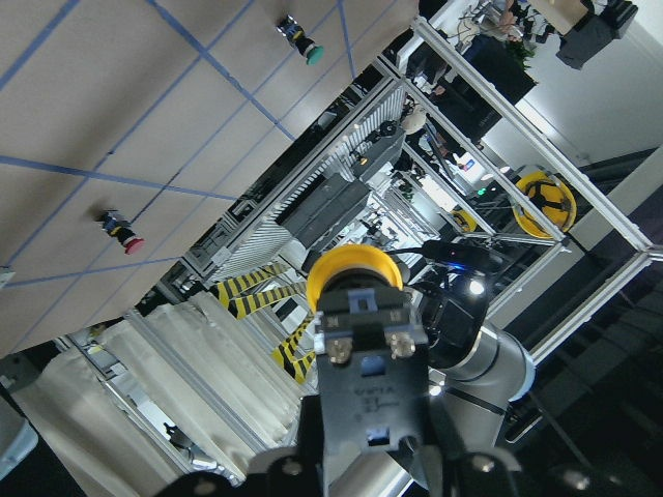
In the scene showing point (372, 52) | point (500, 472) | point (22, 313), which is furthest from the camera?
point (372, 52)

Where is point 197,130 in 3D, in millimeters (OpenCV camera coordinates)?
(-246, -215, 864)

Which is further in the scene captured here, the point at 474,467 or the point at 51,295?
the point at 51,295

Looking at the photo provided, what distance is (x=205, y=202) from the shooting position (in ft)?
3.990

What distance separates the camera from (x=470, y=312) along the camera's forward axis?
1.505 ft

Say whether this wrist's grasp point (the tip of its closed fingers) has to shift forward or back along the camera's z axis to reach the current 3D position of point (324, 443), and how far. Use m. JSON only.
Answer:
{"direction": "back", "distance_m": 0.026}

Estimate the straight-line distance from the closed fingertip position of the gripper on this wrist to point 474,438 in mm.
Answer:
406

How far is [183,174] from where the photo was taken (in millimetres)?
971

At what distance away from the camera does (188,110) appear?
77.6 cm

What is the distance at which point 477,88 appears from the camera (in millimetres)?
1316

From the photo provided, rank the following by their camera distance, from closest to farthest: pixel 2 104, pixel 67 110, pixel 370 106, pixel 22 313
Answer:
pixel 2 104
pixel 67 110
pixel 22 313
pixel 370 106

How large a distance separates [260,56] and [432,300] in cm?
58.1

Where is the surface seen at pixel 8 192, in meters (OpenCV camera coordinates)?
(-0.402, -0.072, 0.591)

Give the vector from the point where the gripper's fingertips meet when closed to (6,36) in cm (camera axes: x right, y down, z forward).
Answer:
(-30.2, -24.6, 26.1)

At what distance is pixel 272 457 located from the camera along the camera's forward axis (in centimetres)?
12.1

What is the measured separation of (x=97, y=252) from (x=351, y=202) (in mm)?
1503

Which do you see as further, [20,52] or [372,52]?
[372,52]

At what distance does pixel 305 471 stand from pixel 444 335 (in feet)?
1.084

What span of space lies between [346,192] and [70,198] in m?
1.683

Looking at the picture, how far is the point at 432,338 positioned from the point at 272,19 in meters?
0.585

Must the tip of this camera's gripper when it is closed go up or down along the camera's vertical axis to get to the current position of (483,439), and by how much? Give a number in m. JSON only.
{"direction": "down", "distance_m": 0.146}

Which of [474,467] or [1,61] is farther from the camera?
[1,61]

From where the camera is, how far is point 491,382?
20.61 inches

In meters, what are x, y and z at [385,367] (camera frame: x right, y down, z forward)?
(0.014, 0.031, 0.129)

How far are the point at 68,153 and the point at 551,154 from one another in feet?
3.769

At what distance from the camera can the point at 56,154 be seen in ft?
1.988

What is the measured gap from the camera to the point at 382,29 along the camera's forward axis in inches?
48.07
